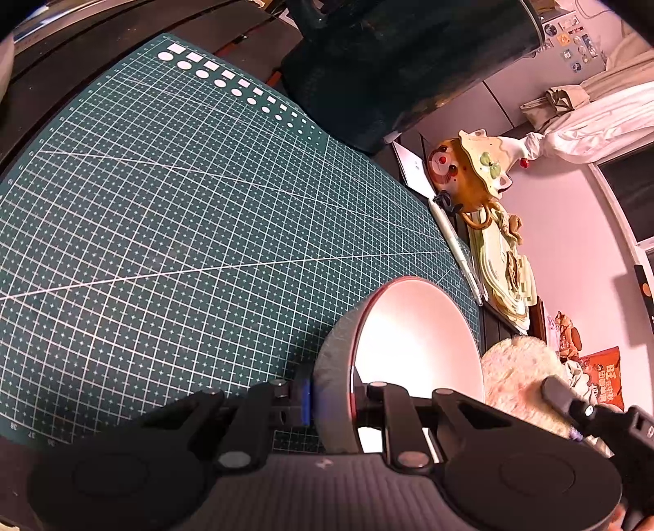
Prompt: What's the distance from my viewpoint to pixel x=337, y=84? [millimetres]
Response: About 213 mm.

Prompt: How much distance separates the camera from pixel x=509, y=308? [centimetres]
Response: About 38 cm.

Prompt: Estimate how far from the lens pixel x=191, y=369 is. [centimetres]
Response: About 13 cm.

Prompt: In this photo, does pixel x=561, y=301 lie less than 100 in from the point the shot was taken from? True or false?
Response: True.

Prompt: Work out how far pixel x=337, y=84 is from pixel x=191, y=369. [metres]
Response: About 0.24 m.

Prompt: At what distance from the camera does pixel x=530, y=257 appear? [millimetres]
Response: About 1186 mm.

